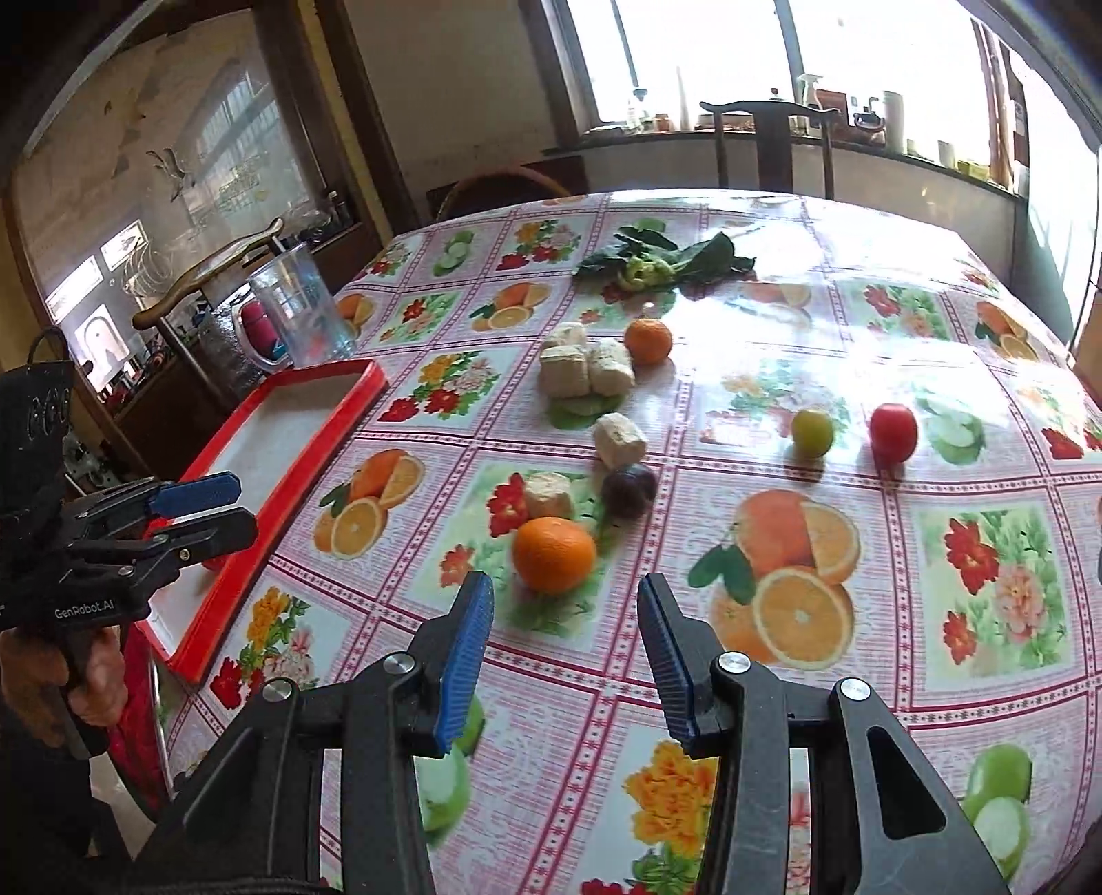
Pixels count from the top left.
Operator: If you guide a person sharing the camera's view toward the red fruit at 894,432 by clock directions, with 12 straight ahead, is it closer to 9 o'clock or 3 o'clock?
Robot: 3 o'clock
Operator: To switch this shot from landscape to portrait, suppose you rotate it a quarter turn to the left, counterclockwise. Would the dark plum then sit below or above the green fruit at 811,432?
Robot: below
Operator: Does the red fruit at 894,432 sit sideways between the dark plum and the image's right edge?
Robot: yes
